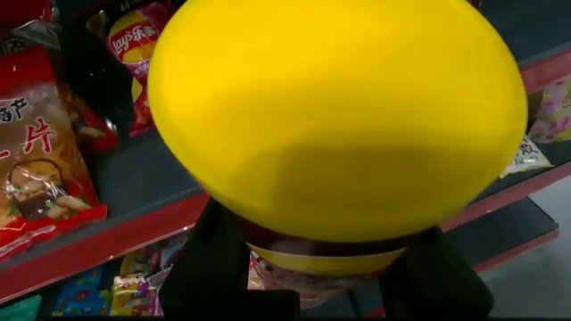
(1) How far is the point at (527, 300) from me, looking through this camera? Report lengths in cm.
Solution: about 97.4cm
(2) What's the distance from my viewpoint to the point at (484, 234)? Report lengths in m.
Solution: about 1.046m
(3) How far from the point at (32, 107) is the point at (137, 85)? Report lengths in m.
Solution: about 0.133m
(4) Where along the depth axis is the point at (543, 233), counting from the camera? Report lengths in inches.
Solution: about 40.5in
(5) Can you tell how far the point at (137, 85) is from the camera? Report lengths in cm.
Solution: about 44.0cm
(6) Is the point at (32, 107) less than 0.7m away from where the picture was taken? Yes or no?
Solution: yes
